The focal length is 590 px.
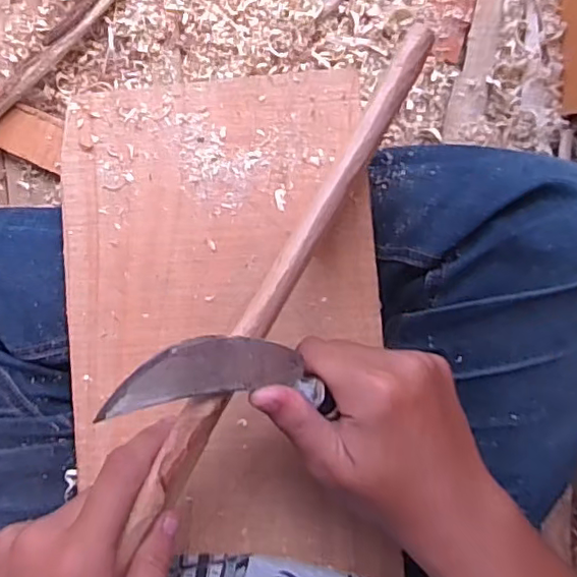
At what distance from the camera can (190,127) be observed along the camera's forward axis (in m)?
0.37

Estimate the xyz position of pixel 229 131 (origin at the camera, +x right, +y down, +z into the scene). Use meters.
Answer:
(-0.039, -0.103, 0.374)

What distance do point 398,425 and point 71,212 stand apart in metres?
0.24

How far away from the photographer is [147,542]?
275mm

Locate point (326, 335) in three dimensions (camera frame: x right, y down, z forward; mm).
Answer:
(22, 28, 388)

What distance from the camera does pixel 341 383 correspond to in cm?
28.7

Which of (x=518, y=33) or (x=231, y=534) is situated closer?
(x=231, y=534)

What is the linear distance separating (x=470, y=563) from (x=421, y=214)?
0.19 meters

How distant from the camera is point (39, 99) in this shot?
0.51 meters

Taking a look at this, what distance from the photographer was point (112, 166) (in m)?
0.37

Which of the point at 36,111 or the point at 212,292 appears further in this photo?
the point at 36,111

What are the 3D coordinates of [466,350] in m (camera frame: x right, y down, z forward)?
(0.106, 0.035, 0.385)

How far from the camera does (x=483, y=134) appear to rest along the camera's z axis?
1.701ft

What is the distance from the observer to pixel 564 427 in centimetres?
40.3

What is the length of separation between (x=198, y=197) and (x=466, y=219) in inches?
6.50

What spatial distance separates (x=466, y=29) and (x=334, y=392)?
0.38 m

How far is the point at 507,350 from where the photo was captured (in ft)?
1.25

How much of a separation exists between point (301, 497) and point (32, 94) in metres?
0.41

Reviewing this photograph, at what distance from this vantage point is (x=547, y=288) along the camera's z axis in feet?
1.20

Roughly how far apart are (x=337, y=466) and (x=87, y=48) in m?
0.43

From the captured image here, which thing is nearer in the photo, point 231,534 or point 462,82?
point 231,534
